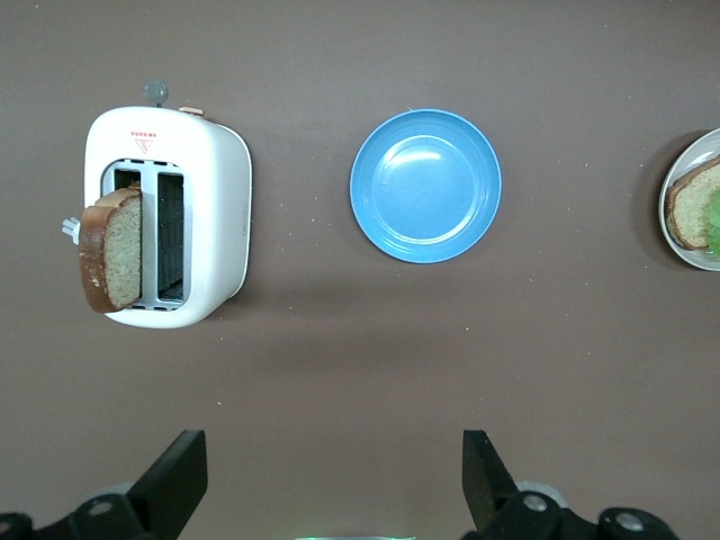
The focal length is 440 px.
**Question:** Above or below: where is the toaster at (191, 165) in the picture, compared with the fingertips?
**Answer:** above

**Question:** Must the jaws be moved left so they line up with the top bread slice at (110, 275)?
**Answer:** yes

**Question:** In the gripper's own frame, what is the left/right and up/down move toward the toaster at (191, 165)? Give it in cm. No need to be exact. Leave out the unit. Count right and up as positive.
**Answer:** (-16, 14)

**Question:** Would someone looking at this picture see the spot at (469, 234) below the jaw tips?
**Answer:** no

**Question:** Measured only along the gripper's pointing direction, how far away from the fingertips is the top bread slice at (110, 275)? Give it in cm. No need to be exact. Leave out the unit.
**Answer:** 22

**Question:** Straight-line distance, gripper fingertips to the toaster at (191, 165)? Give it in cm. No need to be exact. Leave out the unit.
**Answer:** 34

